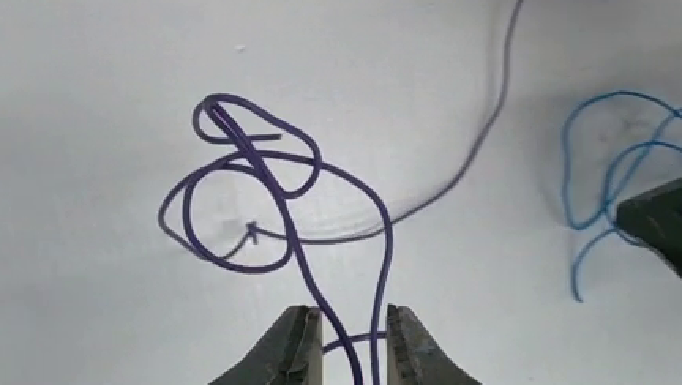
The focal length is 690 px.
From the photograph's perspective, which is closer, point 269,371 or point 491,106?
point 269,371

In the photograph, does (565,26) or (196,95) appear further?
(565,26)

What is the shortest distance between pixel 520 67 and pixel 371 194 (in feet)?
0.319

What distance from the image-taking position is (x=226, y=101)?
0.949ft

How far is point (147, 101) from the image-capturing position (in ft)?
0.919

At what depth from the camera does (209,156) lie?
11.28 inches

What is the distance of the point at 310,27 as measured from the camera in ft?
0.986

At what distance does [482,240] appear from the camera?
0.322 m

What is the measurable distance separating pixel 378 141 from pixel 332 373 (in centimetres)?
10.5

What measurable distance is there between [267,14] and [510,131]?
0.125 meters

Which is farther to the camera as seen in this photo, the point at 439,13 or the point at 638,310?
the point at 638,310

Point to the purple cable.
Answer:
(251, 231)

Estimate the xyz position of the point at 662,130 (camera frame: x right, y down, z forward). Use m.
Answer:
(0.168, -0.032, 0.354)

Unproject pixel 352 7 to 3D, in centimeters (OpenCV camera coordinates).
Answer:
(0.5, -8.1, 30.6)

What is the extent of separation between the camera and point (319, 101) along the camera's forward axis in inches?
11.84

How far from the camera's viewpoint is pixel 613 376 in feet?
1.124

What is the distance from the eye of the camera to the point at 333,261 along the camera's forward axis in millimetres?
301

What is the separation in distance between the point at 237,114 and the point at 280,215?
0.150ft
